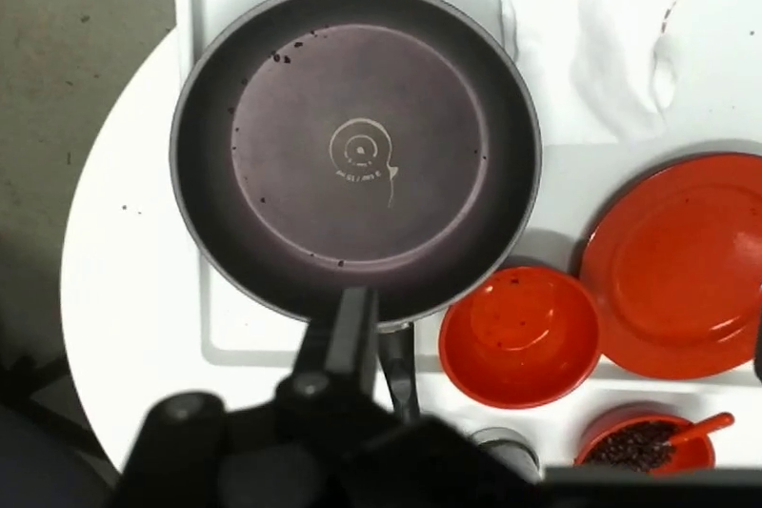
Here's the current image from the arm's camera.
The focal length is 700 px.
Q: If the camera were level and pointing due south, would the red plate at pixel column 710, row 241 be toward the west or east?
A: west
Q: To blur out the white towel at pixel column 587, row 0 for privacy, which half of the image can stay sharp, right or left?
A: left
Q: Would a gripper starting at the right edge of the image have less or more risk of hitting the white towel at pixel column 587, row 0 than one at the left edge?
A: more
